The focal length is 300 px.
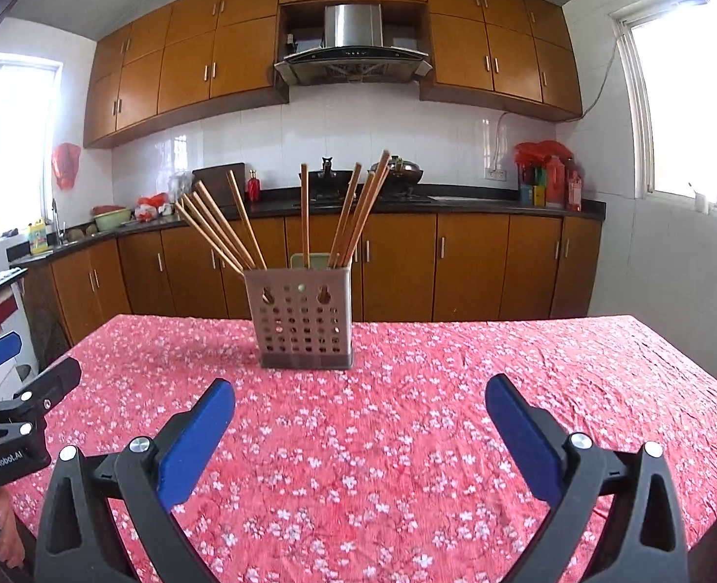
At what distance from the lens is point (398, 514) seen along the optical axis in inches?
7.28

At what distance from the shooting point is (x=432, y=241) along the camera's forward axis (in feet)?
4.68

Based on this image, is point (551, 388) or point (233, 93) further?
point (233, 93)

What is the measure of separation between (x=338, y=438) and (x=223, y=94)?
5.843ft

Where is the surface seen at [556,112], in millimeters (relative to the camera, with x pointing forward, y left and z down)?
(1412, -1308, -1182)

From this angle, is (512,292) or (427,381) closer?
(427,381)

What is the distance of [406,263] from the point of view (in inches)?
57.63

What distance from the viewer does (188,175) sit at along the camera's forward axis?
1.71 meters

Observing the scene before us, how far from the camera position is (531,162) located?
1.64 metres

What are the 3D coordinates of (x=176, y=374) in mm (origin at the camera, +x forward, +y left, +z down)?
(353, 253, 115)

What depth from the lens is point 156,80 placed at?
1.22 metres

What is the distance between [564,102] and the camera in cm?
131.1

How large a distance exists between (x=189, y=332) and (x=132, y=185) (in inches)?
85.72

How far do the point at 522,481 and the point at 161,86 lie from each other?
2243 millimetres

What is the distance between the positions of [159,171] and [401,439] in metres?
2.37

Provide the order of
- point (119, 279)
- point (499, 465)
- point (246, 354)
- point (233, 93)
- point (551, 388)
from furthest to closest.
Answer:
point (119, 279)
point (233, 93)
point (246, 354)
point (551, 388)
point (499, 465)

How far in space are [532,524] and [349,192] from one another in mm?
334

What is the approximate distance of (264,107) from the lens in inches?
65.20

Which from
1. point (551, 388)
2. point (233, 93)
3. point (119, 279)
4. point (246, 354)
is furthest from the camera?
point (119, 279)

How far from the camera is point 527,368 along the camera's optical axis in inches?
14.19

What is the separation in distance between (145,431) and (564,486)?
363 millimetres

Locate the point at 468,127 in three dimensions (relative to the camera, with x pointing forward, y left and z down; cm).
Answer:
(171.8, -73.8, -110.1)
